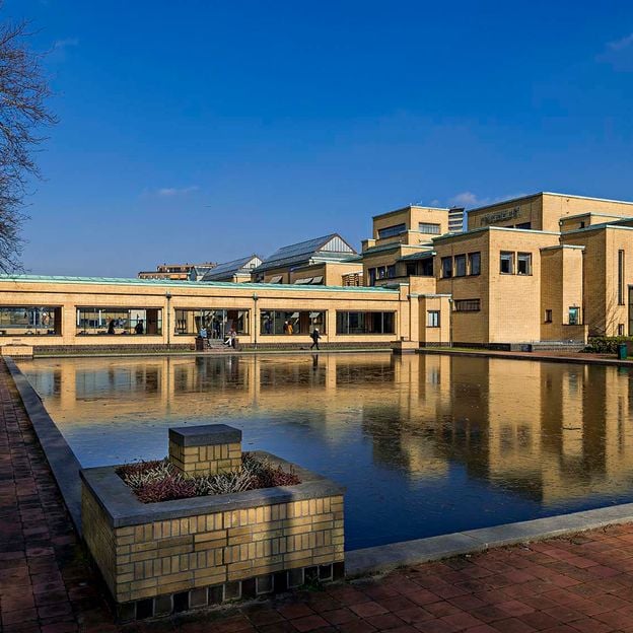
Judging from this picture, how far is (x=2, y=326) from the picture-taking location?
217ft

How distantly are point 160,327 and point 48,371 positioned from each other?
18.9 meters

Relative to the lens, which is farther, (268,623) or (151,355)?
(151,355)

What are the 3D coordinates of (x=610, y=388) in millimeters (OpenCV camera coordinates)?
(10229, 2491, 21578)

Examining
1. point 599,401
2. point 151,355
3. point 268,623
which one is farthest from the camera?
point 151,355

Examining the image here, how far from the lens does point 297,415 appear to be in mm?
14750

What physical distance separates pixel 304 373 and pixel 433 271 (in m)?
30.3

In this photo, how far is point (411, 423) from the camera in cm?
1352

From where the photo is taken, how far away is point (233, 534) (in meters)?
4.54

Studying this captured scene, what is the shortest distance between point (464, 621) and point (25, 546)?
390 cm

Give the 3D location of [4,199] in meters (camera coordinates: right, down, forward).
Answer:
(-8.93, -3.35, 17.73)

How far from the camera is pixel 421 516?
23.1 ft

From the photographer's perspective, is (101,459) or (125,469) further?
(101,459)

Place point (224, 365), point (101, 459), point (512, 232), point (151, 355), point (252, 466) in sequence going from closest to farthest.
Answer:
point (252, 466)
point (101, 459)
point (224, 365)
point (151, 355)
point (512, 232)

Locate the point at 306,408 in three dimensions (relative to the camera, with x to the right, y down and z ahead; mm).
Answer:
(-249, 2373, 16016)

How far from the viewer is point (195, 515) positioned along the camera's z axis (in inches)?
174

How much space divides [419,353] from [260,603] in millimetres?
43324

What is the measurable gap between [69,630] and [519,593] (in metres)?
3.28

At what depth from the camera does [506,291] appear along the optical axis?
4862cm

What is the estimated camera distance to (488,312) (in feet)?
158

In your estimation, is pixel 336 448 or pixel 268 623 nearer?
pixel 268 623

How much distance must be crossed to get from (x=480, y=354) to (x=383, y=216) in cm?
3783

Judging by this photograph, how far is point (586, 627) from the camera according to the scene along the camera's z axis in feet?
14.0
